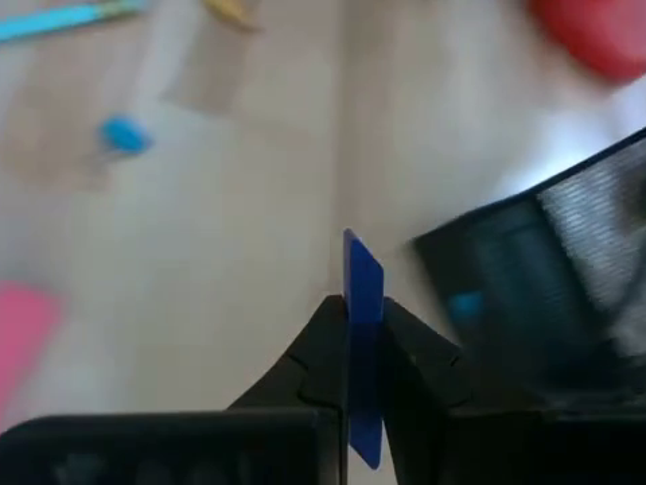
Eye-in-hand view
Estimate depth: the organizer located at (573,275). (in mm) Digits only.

210

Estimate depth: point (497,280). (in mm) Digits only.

207

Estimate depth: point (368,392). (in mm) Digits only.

90

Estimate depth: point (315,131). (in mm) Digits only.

218

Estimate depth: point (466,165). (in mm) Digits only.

249

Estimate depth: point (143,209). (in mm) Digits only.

175

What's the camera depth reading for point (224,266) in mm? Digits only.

180

